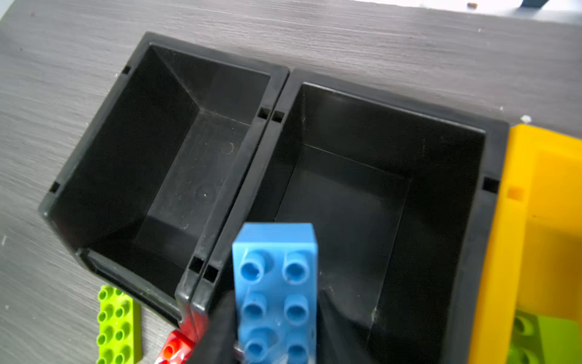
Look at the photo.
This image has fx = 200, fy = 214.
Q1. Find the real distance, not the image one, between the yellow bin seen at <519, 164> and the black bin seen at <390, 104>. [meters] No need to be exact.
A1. ~0.06 m

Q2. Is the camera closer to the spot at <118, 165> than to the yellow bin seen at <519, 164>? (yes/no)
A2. No

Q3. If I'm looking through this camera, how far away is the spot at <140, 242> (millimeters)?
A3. ~195 mm

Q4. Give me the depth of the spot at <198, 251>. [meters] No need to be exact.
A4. ~0.11 m

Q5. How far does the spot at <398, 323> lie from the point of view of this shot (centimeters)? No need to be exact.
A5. ~12 cm

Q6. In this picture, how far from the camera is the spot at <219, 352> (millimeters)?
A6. ~60 mm

